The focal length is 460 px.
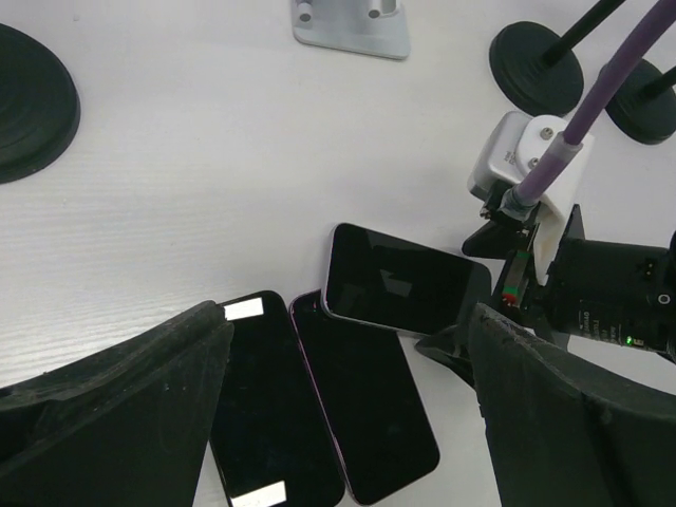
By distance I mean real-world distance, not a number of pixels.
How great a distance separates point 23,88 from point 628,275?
14.76 inches

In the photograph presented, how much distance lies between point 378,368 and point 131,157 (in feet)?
0.743

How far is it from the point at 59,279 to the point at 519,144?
27.5 cm

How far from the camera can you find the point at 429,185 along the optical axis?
0.394 meters

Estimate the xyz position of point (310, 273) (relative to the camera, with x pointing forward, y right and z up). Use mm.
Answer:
(338, -20, -14)

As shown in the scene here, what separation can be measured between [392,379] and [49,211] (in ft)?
0.828

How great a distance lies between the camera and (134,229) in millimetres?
310

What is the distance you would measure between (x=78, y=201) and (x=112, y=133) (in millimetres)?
54

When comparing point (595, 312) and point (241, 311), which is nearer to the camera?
point (595, 312)

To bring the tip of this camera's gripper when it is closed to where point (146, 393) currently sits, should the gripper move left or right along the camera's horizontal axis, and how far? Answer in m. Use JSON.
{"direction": "left", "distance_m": 0.042}

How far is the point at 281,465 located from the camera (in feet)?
0.942

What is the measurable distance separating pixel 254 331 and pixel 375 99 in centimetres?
22.9

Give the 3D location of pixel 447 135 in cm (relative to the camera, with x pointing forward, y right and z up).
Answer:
(41.7, 10.1, 10.8)

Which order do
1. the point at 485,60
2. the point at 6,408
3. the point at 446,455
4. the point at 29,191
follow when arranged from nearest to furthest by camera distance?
the point at 6,408 < the point at 29,191 < the point at 446,455 < the point at 485,60

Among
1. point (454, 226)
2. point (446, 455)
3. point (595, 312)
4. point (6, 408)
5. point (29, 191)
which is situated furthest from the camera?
point (454, 226)

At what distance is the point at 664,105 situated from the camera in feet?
1.681

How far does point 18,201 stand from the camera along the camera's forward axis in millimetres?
295

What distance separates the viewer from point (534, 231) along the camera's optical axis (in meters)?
0.216

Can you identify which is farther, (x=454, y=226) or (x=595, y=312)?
(x=454, y=226)

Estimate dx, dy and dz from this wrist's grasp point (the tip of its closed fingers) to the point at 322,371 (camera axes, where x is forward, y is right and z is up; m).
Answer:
(0.162, -0.013, -0.062)

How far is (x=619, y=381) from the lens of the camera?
0.082 m

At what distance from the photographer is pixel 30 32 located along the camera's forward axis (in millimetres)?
329

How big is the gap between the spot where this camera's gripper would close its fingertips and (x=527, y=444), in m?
0.072

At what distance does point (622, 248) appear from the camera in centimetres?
23.7

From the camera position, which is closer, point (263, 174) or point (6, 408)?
point (6, 408)

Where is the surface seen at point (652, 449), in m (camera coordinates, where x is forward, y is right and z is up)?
(0.050, 0.036, -0.022)

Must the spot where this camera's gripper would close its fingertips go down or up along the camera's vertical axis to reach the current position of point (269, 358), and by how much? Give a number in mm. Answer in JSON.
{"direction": "down", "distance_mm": 51}
